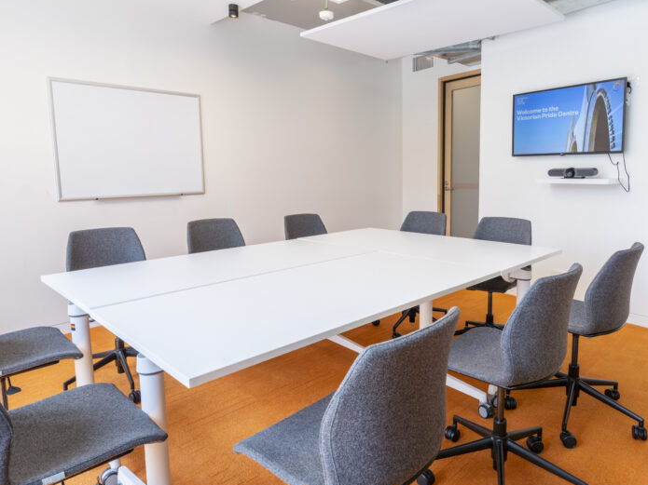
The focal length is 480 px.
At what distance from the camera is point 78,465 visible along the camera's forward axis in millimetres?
1318

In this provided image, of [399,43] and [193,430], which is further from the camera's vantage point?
[399,43]

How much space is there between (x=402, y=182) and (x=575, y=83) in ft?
9.74

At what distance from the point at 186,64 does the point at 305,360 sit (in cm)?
307

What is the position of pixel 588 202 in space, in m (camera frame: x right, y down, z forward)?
(2.43, -0.36, 4.29)

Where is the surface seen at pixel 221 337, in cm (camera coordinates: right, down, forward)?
(-34, 32, 159)

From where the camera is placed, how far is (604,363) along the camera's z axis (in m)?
3.24

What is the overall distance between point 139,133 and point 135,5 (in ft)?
3.59

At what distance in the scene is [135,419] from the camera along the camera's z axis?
157 centimetres

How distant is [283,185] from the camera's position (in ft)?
18.3

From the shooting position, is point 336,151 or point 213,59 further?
point 336,151

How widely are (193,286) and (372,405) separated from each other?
141 centimetres

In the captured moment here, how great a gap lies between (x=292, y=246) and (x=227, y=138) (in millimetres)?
2002

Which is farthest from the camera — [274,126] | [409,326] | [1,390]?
[274,126]

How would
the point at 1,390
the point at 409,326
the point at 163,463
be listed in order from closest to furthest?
the point at 163,463
the point at 1,390
the point at 409,326

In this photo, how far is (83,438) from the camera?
1451 mm

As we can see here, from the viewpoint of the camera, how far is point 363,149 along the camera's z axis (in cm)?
641

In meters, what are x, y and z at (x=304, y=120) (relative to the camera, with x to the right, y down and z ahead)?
(-0.22, -1.43, 5.71)

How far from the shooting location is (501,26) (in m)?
3.94

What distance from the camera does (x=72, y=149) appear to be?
13.4ft

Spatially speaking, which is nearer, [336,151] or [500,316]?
[500,316]

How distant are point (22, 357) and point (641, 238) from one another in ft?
14.6

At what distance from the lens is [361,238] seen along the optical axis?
3856mm
